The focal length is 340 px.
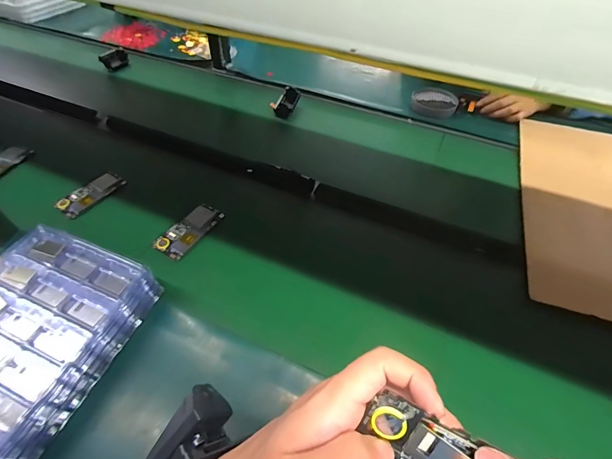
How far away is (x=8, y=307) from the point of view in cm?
44.7

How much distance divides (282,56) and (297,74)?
62mm

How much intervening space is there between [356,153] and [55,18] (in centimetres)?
128.5

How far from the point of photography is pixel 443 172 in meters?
0.71

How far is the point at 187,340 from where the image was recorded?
1.589 feet

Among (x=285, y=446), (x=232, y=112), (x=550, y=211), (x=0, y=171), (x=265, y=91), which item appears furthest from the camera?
(x=265, y=91)

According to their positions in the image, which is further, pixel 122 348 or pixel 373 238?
pixel 373 238

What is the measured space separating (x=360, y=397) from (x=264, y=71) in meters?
1.00

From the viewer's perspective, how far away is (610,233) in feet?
2.02

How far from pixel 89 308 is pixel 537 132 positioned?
0.95 m

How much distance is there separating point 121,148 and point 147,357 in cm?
58.9

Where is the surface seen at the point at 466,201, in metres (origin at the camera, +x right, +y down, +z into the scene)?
(0.314, -0.055, 0.674)

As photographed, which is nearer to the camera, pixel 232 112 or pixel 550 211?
pixel 550 211

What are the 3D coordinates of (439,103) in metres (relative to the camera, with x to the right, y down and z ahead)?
(0.337, -0.318, 0.867)

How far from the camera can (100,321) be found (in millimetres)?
439

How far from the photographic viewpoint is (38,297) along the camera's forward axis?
470 millimetres

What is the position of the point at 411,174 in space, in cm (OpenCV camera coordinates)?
(21.9, -11.4, 71.7)

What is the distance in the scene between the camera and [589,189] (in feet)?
2.27

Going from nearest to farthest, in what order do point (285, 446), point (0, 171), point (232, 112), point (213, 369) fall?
point (285, 446) → point (213, 369) → point (0, 171) → point (232, 112)

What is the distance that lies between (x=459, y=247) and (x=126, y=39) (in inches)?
45.27

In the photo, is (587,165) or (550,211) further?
(587,165)

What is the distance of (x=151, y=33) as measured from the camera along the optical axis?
3.746ft

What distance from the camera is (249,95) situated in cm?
103.8
